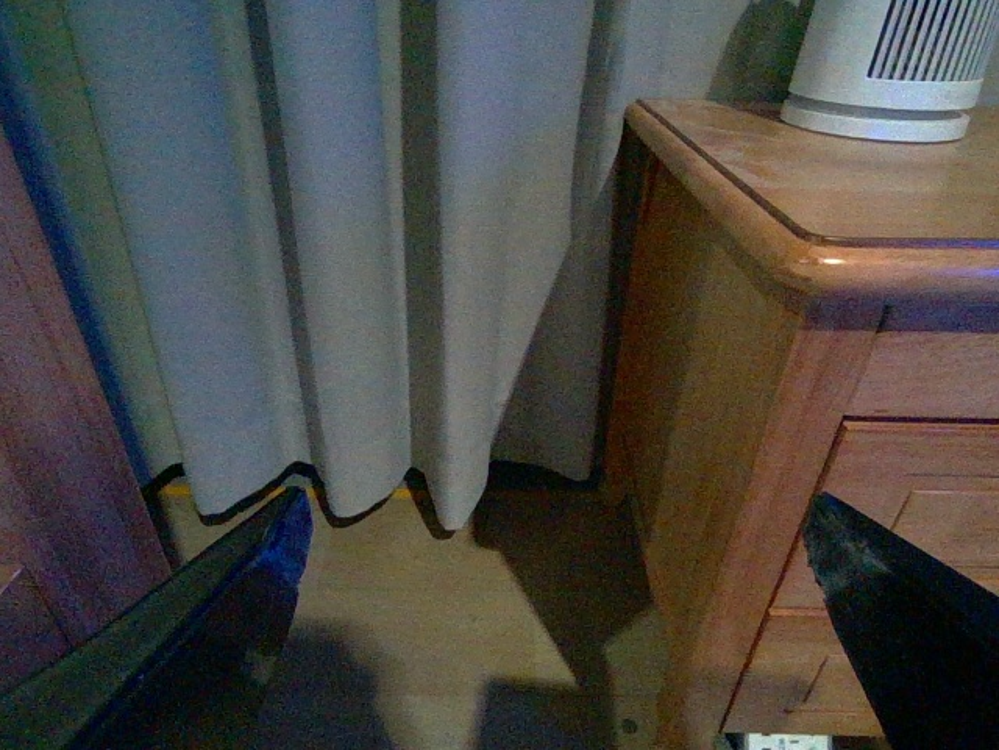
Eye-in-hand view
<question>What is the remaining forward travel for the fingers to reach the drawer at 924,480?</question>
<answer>7.2 inches</answer>
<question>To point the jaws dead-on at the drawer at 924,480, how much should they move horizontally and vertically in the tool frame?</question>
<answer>right 8.7 inches; down 5.6 inches</answer>
